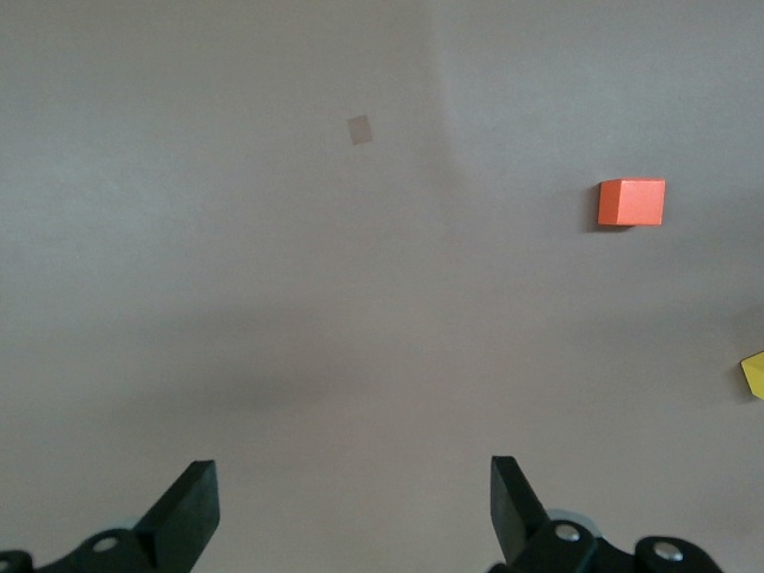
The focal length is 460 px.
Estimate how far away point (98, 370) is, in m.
0.58
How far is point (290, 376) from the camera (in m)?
0.58
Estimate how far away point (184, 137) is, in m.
0.53
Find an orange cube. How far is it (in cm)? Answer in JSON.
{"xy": [629, 202], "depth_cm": 49.3}
